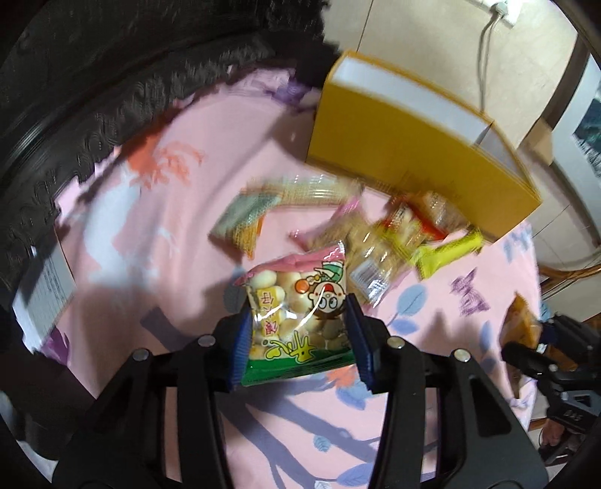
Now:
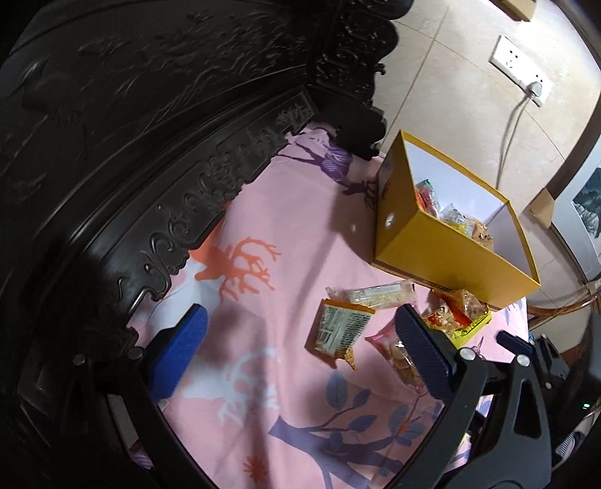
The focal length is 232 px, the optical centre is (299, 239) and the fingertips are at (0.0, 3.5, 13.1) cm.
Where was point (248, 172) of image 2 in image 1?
[181, 91]
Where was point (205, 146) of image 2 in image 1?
[143, 73]
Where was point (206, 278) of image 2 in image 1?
[137, 181]
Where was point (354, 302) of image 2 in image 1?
[269, 187]
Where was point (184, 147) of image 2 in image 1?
[123, 74]
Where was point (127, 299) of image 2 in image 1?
[58, 181]
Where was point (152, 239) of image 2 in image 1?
[86, 138]
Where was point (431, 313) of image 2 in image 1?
[385, 217]
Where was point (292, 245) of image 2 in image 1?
[222, 150]
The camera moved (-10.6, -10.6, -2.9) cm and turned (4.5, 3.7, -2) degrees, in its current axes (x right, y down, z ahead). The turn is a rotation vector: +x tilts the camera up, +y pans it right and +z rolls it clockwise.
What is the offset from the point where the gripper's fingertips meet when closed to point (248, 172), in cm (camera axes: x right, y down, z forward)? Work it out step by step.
Match in image 1: (181, 91)
Lens distortion: too large to triangulate
Depth by eye ≈ 27.0 cm
Right of the camera ≈ -6.3 cm
Down from the camera ≈ -8.1 cm
Offset = (right, down, depth) - fingertips = (-6.3, -8.1, 27.0) - (0.0, 3.5, 13.1) = (-6.3, -11.6, 13.9) cm
Would closing now pinch that exact spot? no
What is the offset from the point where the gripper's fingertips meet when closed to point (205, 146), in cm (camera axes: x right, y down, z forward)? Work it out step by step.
Match in image 1: (143, 73)
Lens distortion: too large to triangulate
Depth by eye ≈ 21.6 cm
Right of the camera ≈ -10.0 cm
Down from the camera ≈ -9.9 cm
Offset = (right, down, depth) - fingertips = (-10.0, -9.9, 21.6) - (0.0, 3.5, 13.1) = (-10.0, -13.4, 8.5) cm
Would closing now pinch that exact spot? no
